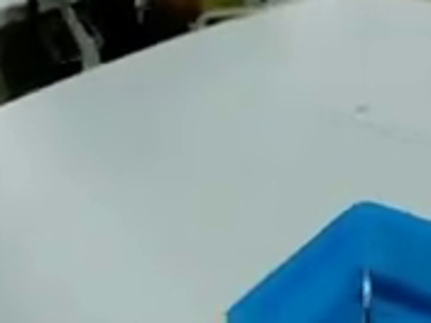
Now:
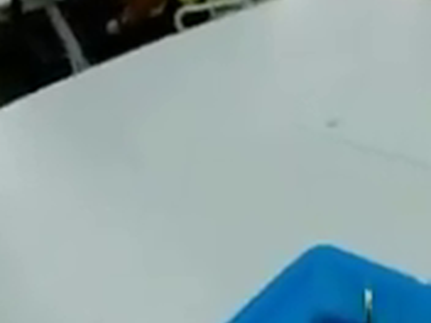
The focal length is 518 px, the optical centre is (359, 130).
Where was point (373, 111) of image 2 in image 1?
[397, 99]
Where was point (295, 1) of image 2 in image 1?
[314, 3]
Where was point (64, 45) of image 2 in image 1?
[79, 46]
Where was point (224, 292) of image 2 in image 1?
[262, 255]
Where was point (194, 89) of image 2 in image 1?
[221, 79]
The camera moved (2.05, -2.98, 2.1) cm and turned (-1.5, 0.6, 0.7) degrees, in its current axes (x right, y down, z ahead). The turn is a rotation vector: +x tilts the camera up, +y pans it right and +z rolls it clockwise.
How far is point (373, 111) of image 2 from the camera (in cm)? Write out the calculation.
Match in image 1: (397, 99)
Lens distortion: small
Without the rotation = (397, 99) rotated by (1.5, -0.6, -0.7) degrees = (391, 85)
Disparity in y = 85 - 111 = -26 px
Pixels from centre = 85 - 130 = -45 px
Depth = (focal length × move down - pixels from centre × move ahead) / disparity = (518 × (-2.98) - (-45) × 2.1) / (-26) = (-1543.64 - (-94.5)) / (-26) = -1449.14 / (-26) = 55.7 cm
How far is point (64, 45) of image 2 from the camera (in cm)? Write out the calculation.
Match in image 1: (79, 46)
Lens distortion: too large to triangulate
Depth by eye ≈ 201.8 cm
